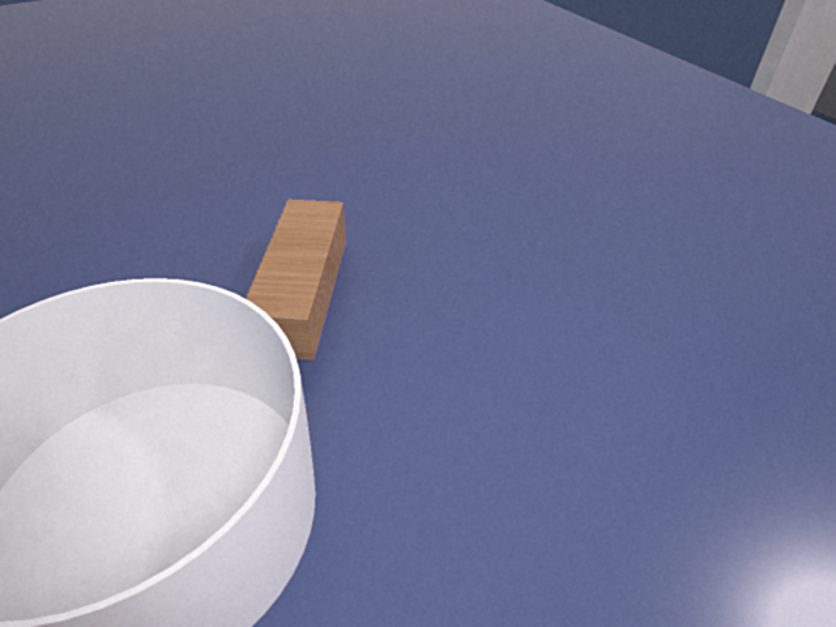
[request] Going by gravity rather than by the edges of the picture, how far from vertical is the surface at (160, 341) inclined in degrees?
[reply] Roughly 2°.
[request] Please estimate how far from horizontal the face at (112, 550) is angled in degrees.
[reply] Roughly 0°.
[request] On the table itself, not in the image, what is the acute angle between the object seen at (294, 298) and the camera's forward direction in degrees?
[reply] Roughly 4°.
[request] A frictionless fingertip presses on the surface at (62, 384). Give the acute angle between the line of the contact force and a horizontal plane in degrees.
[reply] Roughly 2°.
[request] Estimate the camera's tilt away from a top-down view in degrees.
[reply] Roughly 46°.
